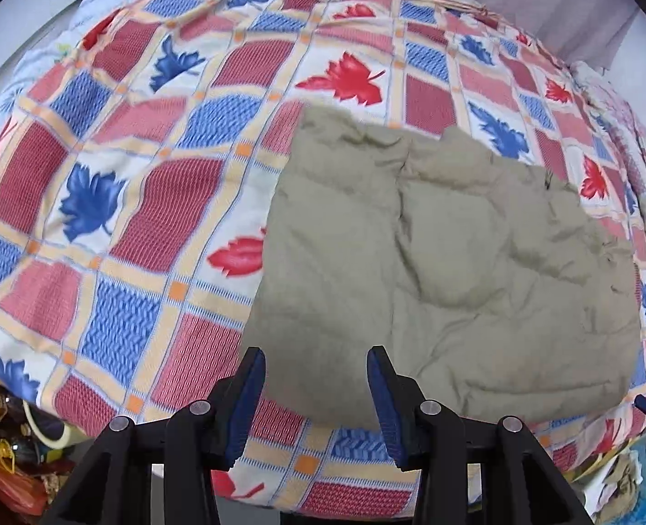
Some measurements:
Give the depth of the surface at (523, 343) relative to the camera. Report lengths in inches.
Approximately 7.6 inches.
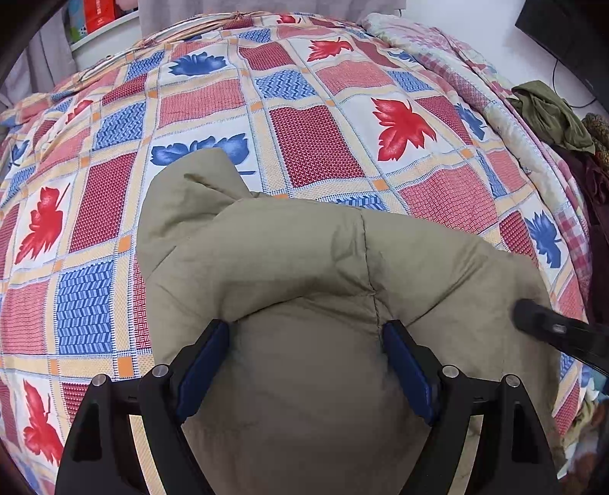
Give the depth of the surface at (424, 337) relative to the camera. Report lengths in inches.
Approximately 3.9 inches.
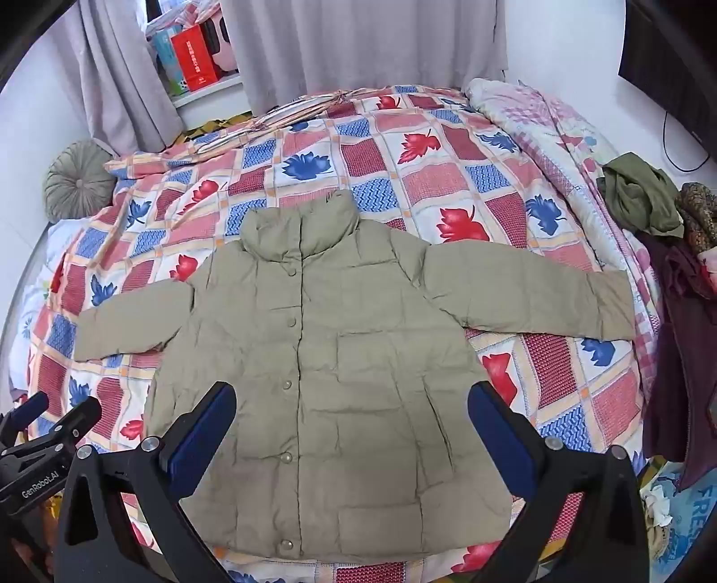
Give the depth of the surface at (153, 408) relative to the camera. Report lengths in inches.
Approximately 14.2 inches.
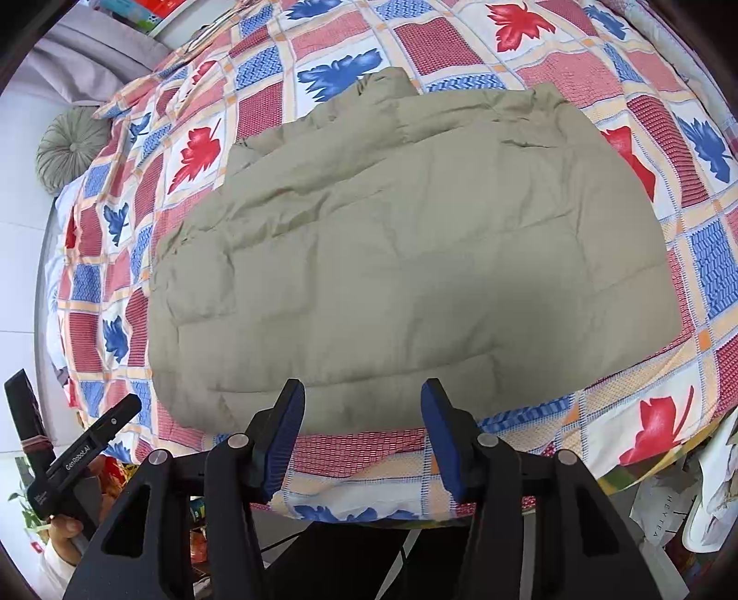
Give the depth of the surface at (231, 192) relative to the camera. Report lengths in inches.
Approximately 10.0 inches.
